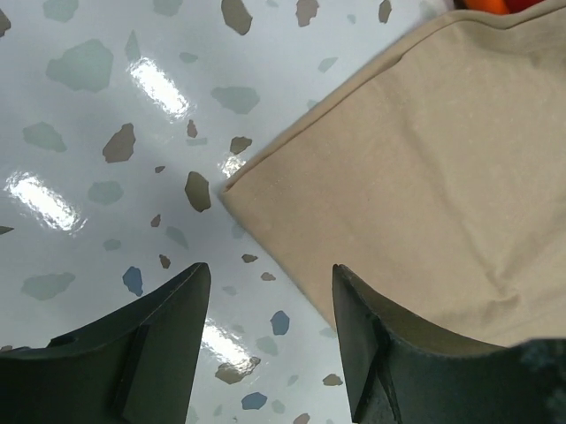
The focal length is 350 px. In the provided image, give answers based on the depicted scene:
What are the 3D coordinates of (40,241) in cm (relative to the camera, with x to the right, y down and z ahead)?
(-11.5, 1.2, 15.7)

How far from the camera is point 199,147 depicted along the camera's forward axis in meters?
0.176

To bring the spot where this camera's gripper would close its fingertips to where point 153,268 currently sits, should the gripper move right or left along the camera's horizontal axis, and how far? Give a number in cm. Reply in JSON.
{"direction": "left", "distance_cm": 6.1}

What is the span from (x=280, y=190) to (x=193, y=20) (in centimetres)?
9.5

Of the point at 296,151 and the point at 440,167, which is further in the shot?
the point at 440,167

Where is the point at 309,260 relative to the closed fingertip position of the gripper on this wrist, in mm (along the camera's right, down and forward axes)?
(21, 3, 59)

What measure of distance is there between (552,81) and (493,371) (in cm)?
30.1

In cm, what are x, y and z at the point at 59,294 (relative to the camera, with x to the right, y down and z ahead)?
(-11.0, 3.8, 16.4)

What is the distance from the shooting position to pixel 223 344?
0.643 feet

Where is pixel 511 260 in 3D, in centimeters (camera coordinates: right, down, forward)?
(17.6, 3.6, 26.9)

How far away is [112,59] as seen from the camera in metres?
0.157

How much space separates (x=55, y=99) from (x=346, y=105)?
5.76 inches

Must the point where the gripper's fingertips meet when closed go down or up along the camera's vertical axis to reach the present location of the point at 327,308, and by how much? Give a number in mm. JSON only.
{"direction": "down", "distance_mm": 35}

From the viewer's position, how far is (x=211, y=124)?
17.7 cm

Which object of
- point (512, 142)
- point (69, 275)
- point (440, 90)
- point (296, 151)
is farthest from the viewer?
point (512, 142)

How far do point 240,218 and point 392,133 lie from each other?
0.355ft

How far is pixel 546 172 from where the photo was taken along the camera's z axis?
0.880 ft

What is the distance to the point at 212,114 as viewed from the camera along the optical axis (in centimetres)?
17.6

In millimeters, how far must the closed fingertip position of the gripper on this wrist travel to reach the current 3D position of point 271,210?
53

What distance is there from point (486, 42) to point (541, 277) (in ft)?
0.636

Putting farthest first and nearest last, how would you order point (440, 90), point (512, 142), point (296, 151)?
point (512, 142) → point (440, 90) → point (296, 151)

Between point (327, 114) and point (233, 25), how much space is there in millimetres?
68

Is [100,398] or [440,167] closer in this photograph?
[100,398]

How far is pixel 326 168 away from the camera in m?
0.202

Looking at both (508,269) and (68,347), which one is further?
(508,269)

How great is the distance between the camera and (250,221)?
0.627 feet

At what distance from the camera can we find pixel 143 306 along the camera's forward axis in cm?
9.6
